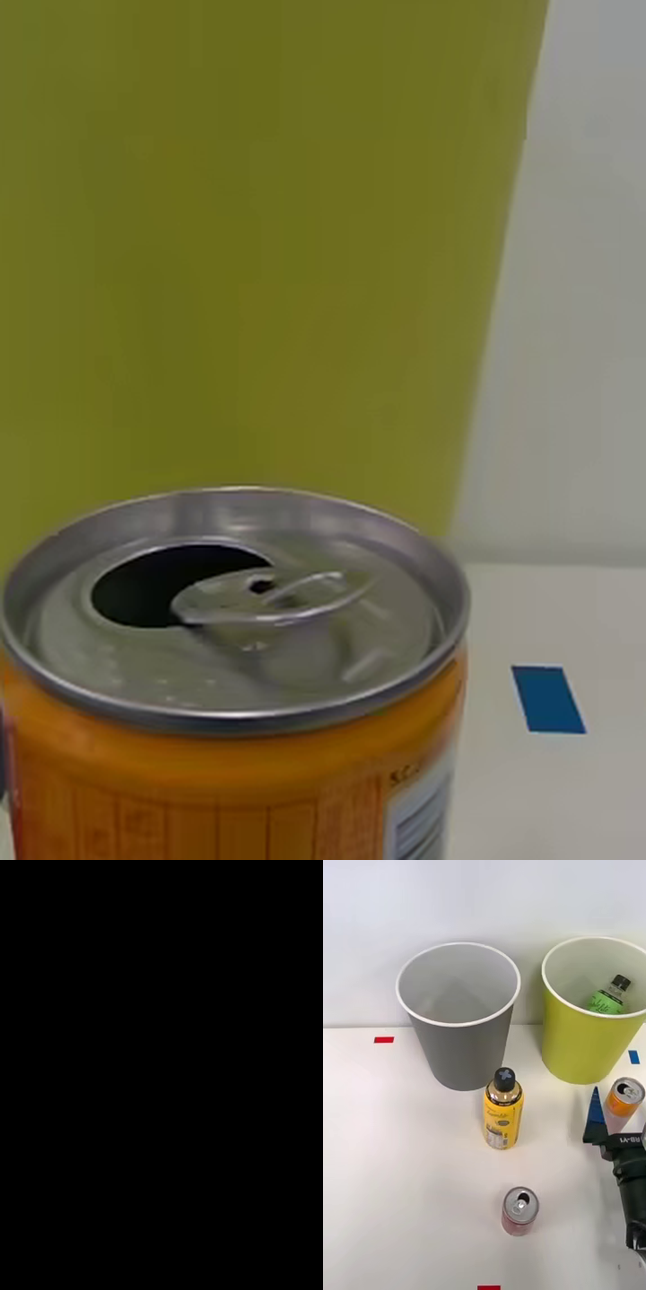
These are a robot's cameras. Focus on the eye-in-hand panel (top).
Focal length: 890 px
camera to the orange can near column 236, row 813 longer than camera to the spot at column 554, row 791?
nope
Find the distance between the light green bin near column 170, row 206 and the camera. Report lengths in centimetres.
roughly 17 centimetres
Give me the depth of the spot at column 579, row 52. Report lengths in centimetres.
roughly 32 centimetres
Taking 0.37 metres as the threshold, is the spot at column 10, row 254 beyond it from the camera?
nope
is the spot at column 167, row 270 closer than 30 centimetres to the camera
yep
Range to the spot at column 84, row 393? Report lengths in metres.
roughly 0.18 metres
